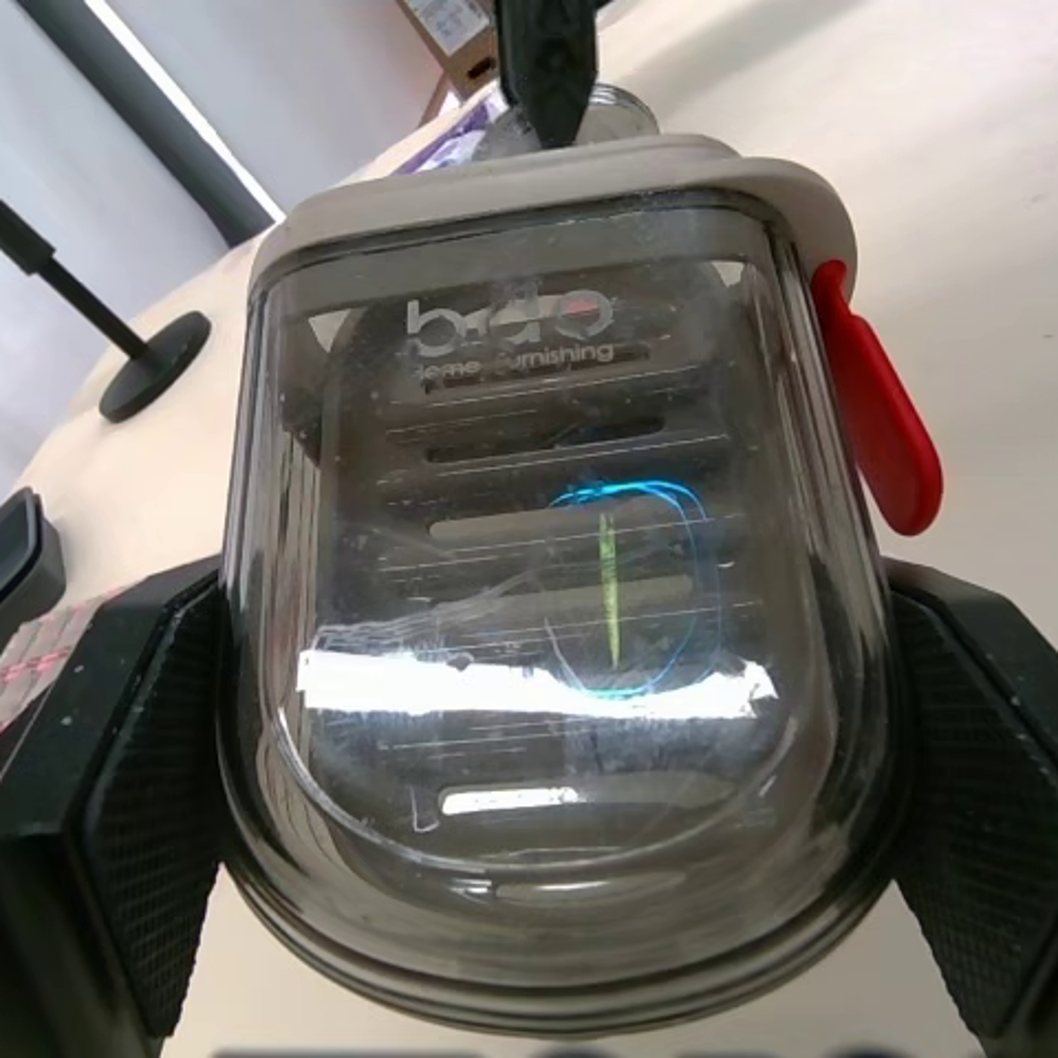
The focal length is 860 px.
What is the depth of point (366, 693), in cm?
8.0
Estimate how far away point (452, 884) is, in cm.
7.1
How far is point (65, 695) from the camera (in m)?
0.07
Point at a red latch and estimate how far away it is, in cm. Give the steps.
Pixel: (893, 428)
Edges: (812, 287), (930, 523)
Size in pixels = sqrt((930 - 812)**2 + (523 - 287)**2) = 264 px
Physical size ~ 3.1 cm
Distance from the camera = focal length * physical size / size in pixels = 860 * 3.1 / 264 = 10.1 cm
